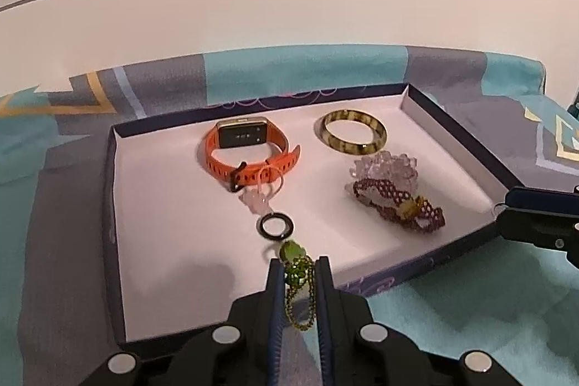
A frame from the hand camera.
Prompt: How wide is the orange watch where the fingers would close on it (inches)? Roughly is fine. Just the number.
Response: 3

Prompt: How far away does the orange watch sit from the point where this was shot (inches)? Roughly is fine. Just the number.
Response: 11

